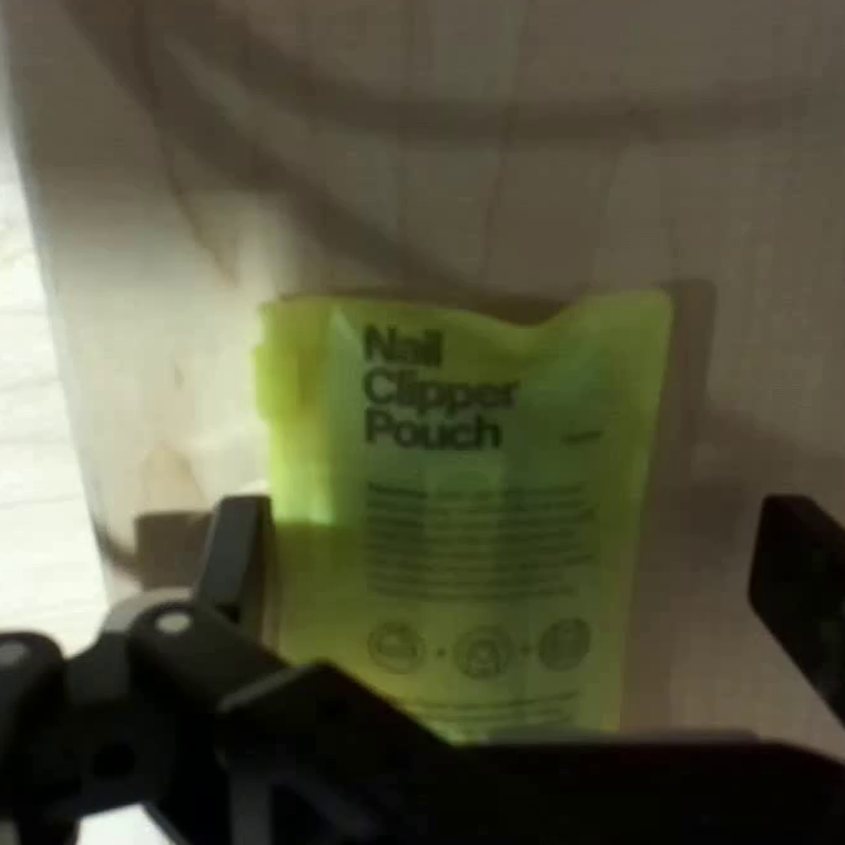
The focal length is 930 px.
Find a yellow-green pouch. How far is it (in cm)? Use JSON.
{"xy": [463, 423], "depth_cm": 14.3}
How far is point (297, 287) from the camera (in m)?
0.143
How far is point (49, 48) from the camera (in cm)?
12.7
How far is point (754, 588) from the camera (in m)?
0.163
